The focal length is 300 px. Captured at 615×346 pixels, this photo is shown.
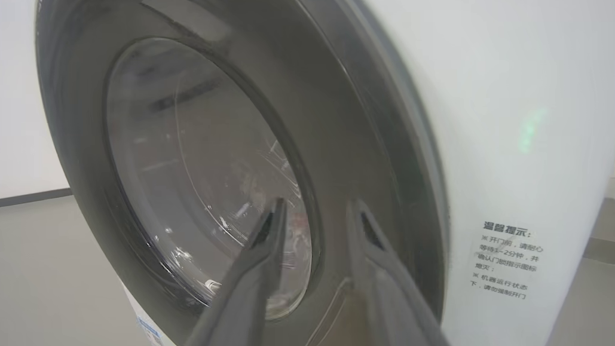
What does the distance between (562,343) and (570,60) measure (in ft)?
2.407

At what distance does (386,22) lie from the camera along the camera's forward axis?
15.1 cm

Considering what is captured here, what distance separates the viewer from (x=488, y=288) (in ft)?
0.563

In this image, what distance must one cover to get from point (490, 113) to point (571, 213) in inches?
2.44

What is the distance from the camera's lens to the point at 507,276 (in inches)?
6.41

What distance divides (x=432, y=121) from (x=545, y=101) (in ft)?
0.156

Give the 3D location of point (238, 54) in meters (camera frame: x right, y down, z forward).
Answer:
(-0.039, -0.066, 0.165)

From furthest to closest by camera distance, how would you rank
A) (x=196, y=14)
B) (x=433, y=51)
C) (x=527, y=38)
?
(x=196, y=14) > (x=433, y=51) > (x=527, y=38)

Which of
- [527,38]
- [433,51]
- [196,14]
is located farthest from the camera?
[196,14]

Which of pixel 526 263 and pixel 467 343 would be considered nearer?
pixel 526 263

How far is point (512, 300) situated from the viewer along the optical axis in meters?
0.166

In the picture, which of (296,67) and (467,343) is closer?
(296,67)

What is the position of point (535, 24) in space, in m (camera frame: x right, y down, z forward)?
(0.095, -0.062, 0.120)

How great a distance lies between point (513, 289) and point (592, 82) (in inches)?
4.52

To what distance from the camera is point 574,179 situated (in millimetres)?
130

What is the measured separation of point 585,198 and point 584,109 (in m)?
0.042

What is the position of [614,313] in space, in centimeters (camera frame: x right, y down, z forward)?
(69.9, 31.8, 61.4)

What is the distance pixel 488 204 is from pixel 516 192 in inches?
0.57

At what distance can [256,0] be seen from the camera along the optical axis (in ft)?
0.467

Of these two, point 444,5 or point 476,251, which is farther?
point 476,251

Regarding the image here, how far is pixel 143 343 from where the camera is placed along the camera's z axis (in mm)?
658

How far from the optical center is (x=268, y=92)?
0.541ft

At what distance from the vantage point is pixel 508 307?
168 mm
